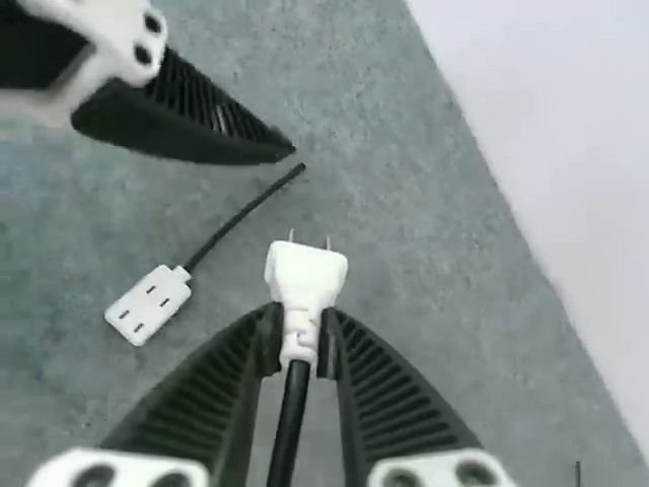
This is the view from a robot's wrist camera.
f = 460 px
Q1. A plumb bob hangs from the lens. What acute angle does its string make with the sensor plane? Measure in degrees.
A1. 62 degrees.

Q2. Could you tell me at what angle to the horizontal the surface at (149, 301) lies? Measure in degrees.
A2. 8 degrees.

